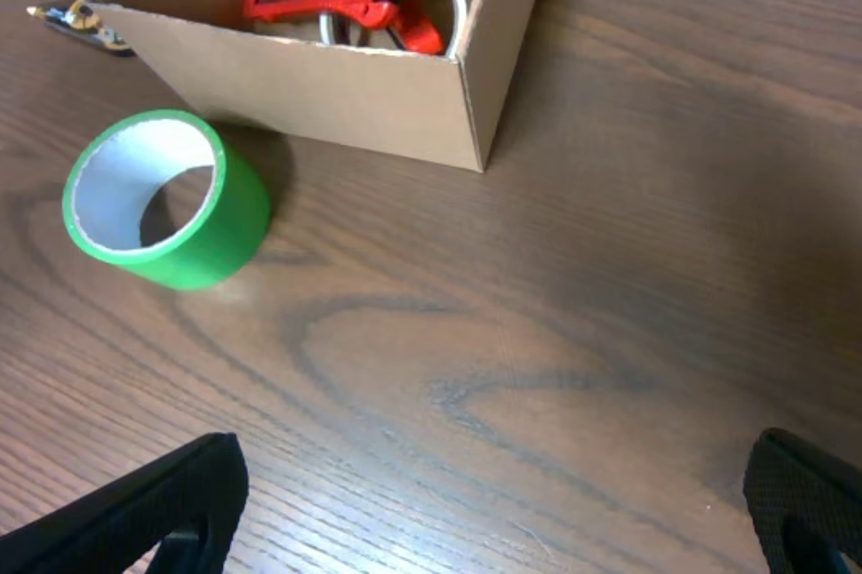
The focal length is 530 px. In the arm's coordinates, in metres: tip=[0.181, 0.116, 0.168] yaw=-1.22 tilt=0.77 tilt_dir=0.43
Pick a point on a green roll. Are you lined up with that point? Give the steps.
Green roll: pixel (162, 142)
Spot straight below the gripper: (520, 466)
Error right in the picture ≈ -0.204 m
Error up in the picture ≈ 0.173 m
Picture right, in the arm's axes = (cos(yaw), sin(yaw)) = (cos(-1.22), sin(-1.22)) = (0.344, -0.939)
Picture up, in the arm's axes = (-sin(yaw), cos(yaw)) = (0.939, 0.344)
Move = error right × picture right + error up × picture up = -0.204 × (0.344, -0.939) + 0.173 × (0.939, 0.344) = (0.092, 0.251) m
Target = tip + move = (0.181, 0.116) + (0.092, 0.251) = (0.273, 0.367) m
Distance to move = √(0.092² + 0.251²) = 0.267 m
Lined up (within 0.02 m)? 0.267 ≥ 0.02, so no
